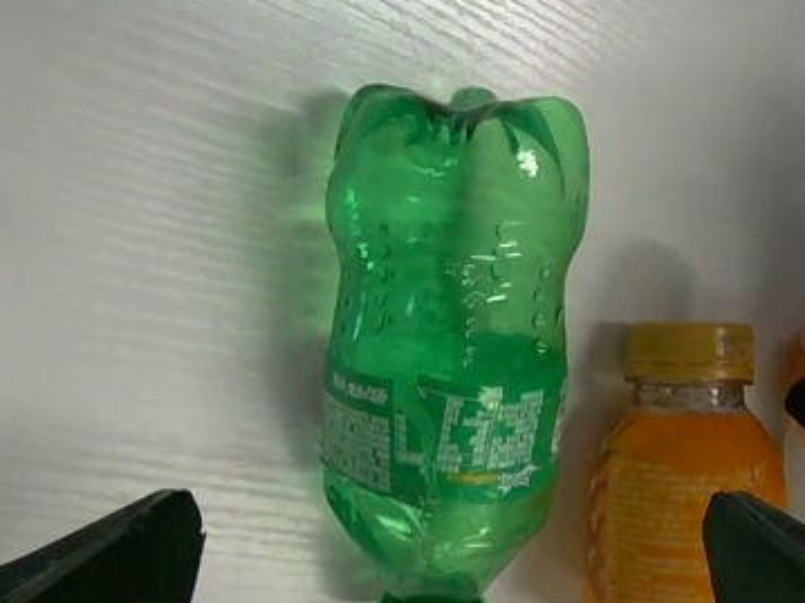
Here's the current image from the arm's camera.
The green bottle at [456, 198] lies, in relation to the yellow cap at [664, 353], on the left side of it in the image.
Sliding the green bottle at [456, 198] over to the orange bottle at [689, 442] would move it in the image in this vertical direction: down.
Relative to the green bottle at [456, 198], the orange bottle at [689, 442] is on the right in the image.
In image terms, the vertical direction the yellow cap at [664, 353] must move to reach the green bottle at [456, 198] is up.
